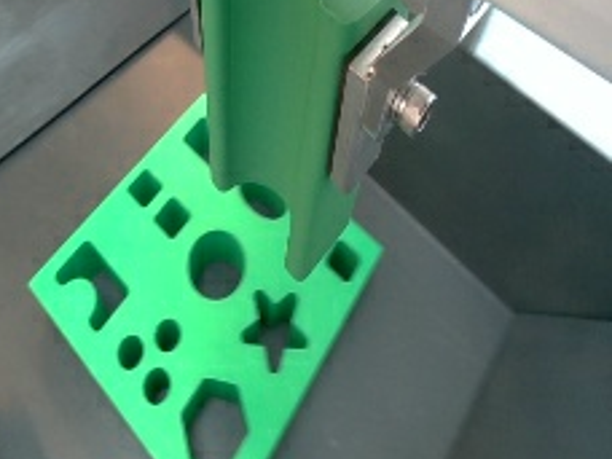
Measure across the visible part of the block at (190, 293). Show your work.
Actual span ≈ 23.1 cm
Edges: (97, 210), (305, 396)
Span in the image = √((305 - 97)² + (396 - 210)²) = 279 px
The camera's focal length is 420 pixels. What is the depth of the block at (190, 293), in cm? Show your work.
Distance from the camera = focal length × actual span / span in the image = 420 × 23.1 / 279 = 34.8 cm
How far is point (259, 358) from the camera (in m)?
0.349
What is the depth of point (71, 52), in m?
0.516
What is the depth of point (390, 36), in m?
0.113
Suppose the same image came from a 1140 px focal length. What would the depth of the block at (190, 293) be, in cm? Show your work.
Distance from the camera = focal length × actual span / span in the image = 1140 × 23.1 / 279 = 94.4 cm
